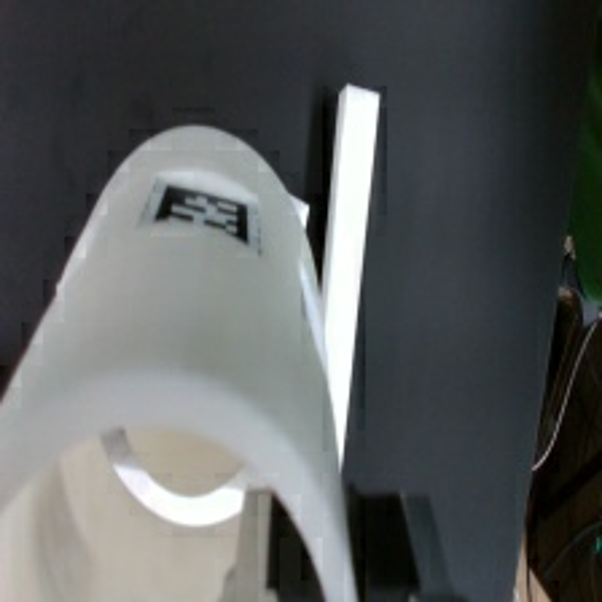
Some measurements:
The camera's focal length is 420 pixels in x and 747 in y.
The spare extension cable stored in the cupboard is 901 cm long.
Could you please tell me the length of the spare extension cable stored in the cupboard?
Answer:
901 cm.
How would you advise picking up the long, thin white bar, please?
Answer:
Grip it gently across its narrow sides.
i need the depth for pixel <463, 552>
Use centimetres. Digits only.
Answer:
32.5
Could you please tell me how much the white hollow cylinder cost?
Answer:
Sorry, the photo can't show its price.
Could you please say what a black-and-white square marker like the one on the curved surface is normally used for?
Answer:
Visual identification and position tracking by cameras.
